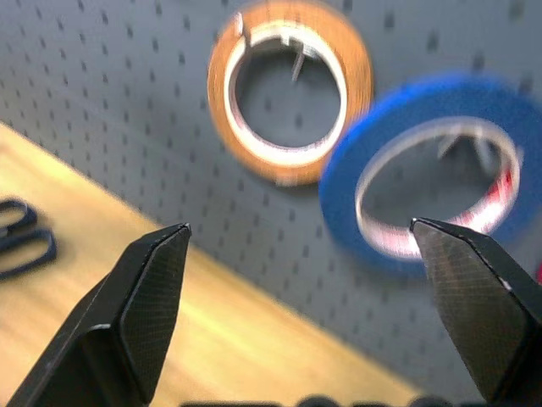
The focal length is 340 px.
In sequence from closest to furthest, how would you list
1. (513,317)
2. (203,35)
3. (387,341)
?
(513,317) → (203,35) → (387,341)

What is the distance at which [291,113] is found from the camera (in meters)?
0.221

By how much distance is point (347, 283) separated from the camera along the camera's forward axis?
281 millimetres

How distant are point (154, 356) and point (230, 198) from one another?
22.5 centimetres

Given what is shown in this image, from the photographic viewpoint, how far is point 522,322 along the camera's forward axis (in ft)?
0.203

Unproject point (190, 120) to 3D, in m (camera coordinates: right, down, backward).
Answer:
(-0.064, -0.069, -0.275)

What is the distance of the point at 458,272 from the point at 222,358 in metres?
0.237

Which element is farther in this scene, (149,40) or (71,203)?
(71,203)

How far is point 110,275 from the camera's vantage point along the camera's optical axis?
0.235 ft

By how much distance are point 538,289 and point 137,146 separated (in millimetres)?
323

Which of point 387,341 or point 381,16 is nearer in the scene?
point 381,16

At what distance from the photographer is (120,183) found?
1.187ft

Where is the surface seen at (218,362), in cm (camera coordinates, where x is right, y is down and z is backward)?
(-4.0, 13.0, -27.1)

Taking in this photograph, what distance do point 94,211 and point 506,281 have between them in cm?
37.4

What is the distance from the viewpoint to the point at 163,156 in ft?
1.027

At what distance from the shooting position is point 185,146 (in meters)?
0.293

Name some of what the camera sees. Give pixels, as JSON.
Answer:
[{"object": "tape", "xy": [432, 177]}]

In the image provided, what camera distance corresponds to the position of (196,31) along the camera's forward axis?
22.8 cm
